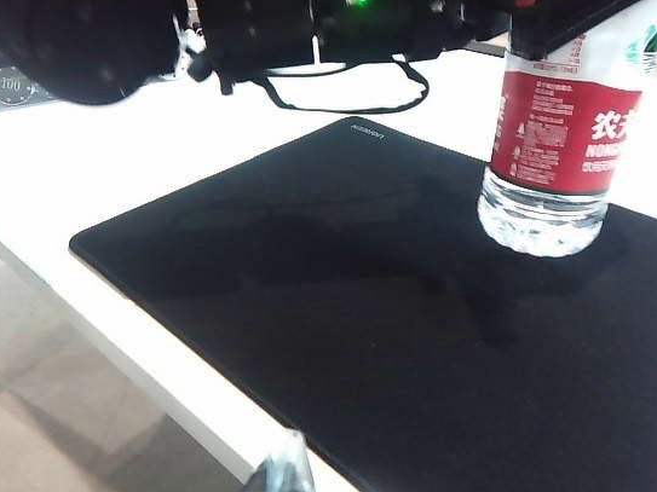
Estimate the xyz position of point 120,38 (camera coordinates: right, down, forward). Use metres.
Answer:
(-0.082, -0.082, 0.221)

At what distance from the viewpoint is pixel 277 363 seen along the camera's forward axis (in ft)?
0.892

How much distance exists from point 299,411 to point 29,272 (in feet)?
0.708

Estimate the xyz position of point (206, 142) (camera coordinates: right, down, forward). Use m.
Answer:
(-0.109, -0.092, 0.492)

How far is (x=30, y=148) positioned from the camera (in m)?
0.488

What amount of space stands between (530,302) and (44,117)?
18.96 inches

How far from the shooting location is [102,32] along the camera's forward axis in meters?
0.219

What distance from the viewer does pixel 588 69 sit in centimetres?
24.0

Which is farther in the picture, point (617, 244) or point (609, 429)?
point (617, 244)

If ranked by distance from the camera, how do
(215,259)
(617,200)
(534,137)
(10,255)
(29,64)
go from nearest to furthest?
(29,64) → (534,137) → (215,259) → (10,255) → (617,200)

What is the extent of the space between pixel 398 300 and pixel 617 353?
11.2cm

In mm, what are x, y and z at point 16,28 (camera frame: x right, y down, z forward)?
(-122, -85, 217)

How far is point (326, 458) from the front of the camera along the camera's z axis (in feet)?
0.759

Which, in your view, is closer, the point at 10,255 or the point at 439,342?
the point at 439,342

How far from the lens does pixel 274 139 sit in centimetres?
49.5

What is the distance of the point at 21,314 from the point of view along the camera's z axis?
4.498ft

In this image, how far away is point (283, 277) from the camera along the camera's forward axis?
0.328 meters

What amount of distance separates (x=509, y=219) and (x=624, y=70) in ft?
0.279

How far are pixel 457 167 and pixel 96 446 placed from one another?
951mm

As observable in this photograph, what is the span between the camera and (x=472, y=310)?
301 millimetres

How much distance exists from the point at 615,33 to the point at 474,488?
0.196 metres

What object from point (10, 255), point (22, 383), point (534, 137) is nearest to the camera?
point (534, 137)
